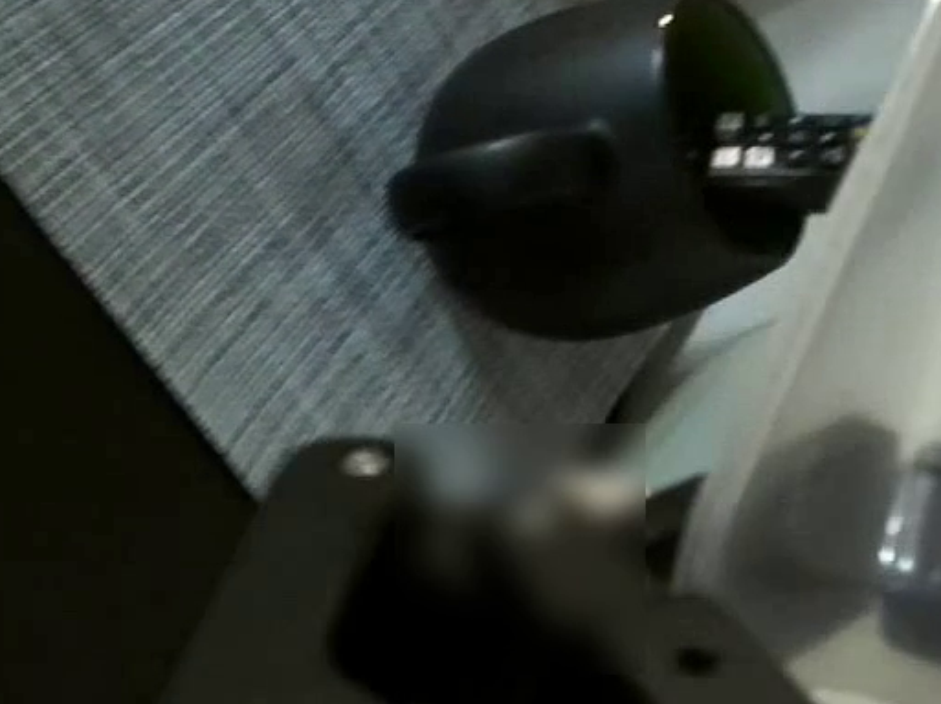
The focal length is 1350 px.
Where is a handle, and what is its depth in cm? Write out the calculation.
Location: (538, 169)
Edge pixels: (390, 205), (614, 155)
Apparent span = √((614 - 390)² + (205 - 155)²) = 230 px
True span ≈ 6.4 cm
Depth = focal length × true span / apparent span = 1350 × 6.4 / 230 = 37.6 cm
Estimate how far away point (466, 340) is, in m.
0.449
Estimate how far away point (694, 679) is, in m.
0.090
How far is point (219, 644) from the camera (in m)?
0.101
